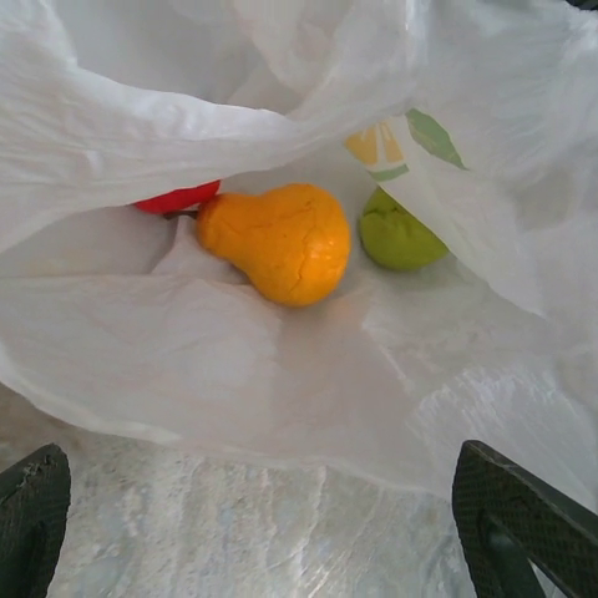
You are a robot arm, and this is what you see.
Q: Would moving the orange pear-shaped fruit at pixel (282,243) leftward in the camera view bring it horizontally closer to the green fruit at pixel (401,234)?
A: no
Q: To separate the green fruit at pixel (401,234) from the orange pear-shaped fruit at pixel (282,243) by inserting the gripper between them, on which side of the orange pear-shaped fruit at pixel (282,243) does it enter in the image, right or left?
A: right
